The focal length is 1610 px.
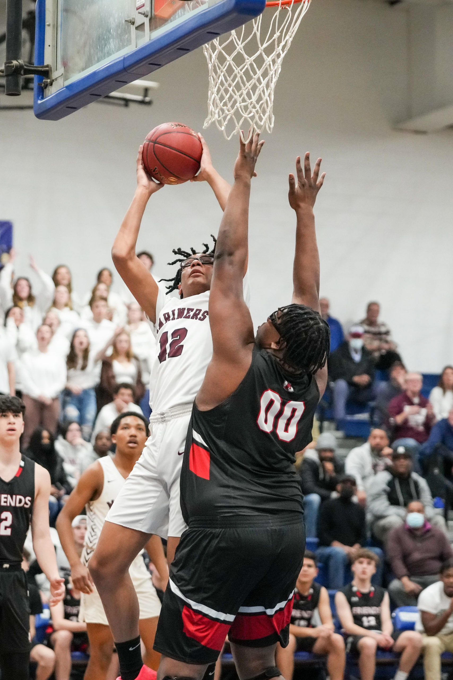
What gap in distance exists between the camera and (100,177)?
26.1 metres

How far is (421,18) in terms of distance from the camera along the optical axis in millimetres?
29003

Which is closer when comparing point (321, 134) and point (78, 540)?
point (78, 540)

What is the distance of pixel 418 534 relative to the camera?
1734 cm

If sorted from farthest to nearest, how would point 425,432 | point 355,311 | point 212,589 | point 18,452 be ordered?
point 355,311 > point 425,432 > point 18,452 > point 212,589

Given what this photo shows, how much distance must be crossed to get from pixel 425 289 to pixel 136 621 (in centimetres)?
2186

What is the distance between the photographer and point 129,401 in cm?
1874

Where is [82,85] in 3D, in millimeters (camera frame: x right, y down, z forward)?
(-736, -1295, 8199)

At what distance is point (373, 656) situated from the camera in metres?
15.1

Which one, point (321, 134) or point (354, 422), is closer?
point (354, 422)

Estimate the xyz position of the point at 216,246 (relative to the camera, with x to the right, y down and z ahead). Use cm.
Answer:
(-4, -38, 657)

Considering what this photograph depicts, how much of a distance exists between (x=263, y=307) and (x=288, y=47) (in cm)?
1705

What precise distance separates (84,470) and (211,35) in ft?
37.3

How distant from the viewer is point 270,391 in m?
6.47

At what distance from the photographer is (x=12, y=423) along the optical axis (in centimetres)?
1075

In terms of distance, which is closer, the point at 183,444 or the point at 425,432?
the point at 183,444

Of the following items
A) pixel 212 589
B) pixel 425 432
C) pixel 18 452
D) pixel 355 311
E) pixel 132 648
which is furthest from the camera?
pixel 355 311

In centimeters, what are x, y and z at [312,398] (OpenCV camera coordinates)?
(36, 25, 678)

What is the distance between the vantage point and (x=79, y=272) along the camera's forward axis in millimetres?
25484

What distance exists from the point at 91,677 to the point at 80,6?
15.3 feet

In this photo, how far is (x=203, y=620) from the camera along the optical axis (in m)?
6.32

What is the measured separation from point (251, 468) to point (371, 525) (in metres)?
12.1

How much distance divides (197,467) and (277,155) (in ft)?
70.9
